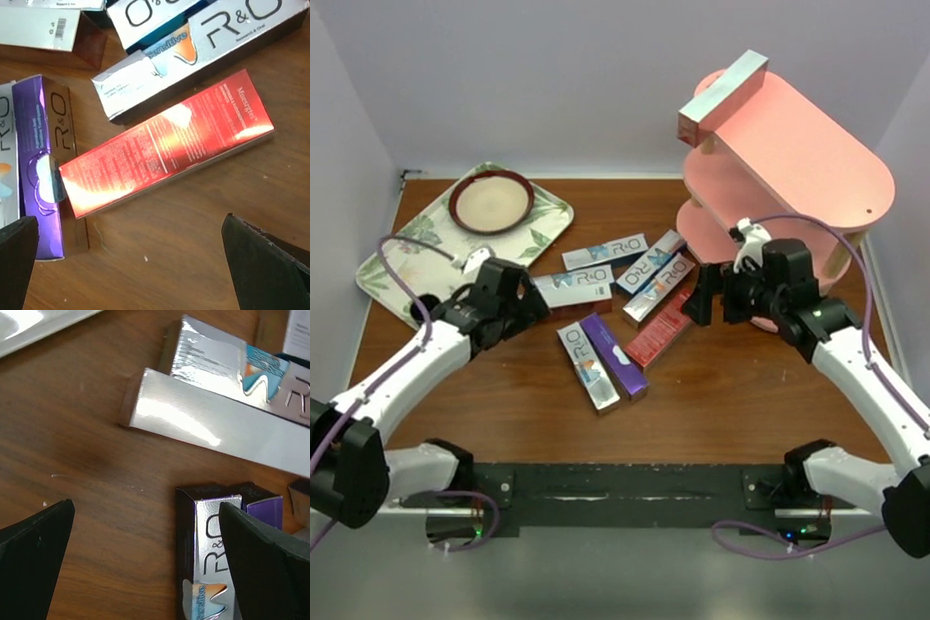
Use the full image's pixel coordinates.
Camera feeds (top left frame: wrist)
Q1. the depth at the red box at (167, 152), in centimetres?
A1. Maybe 28.2 centimetres.

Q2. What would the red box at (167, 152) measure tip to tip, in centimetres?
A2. 19.4 centimetres end to end.

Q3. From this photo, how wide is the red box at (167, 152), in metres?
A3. Around 0.056 metres across.

